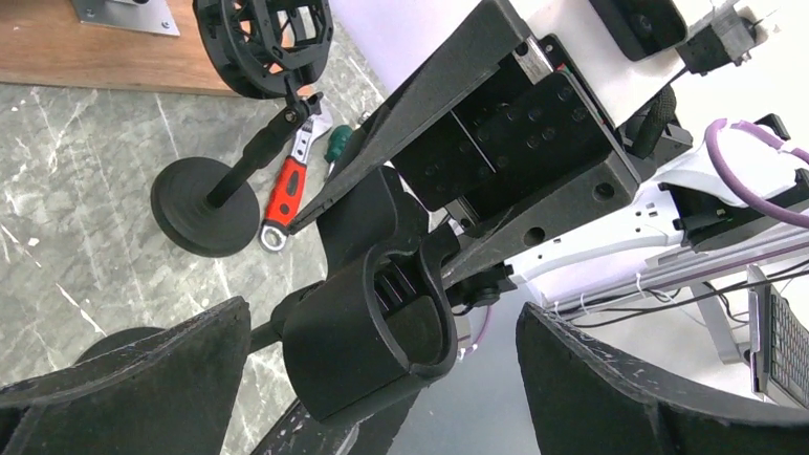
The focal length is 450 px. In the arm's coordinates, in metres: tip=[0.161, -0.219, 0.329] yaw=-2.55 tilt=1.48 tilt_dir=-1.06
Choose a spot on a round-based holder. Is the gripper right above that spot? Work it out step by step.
Round-based holder: at (212, 230)
Where the gripper would land: (113, 435)
Error right in the picture ~ 0.024 m
Error up in the picture ~ 0.197 m
Picture right, in the arm's axes = (cos(yaw), sin(yaw)) = (cos(-2.55), sin(-2.55)) = (-0.830, -0.558)
Picture up, in the arm's axes = (-sin(yaw), cos(yaw)) = (0.558, -0.830)
Move = error right * picture right + error up * picture up = 0.024 * (-0.830, -0.558) + 0.197 * (0.558, -0.830) = (0.090, -0.177) m
New position = tip + move = (0.161, -0.219) + (0.090, -0.177) = (0.251, -0.396) m
Distance to move = sqrt(0.090**2 + (-0.177)**2) = 0.199 m
Lined up (within 0.02 m)? 0.199 >= 0.02, so no
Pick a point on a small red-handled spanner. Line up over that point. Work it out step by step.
Small red-handled spanner: at (283, 207)
Where the gripper would land: (113, 435)
Error right in the picture ~ 0.093 m
Error up in the picture ~ 0.263 m
Picture right, in the arm's axes = (cos(yaw), sin(yaw)) = (cos(-2.55), sin(-2.55)) = (-0.830, -0.558)
Picture up, in the arm's axes = (-sin(yaw), cos(yaw)) = (0.558, -0.830)
Move = error right * picture right + error up * picture up = 0.093 * (-0.830, -0.558) + 0.263 * (0.558, -0.830) = (0.070, -0.270) m
New position = tip + move = (0.161, -0.219) + (0.070, -0.270) = (0.231, -0.489) m
Distance to move = sqrt(0.070**2 + (-0.270)**2) = 0.279 m
Lined up before moving (within 0.02 m)? 0.279 >= 0.02, so no
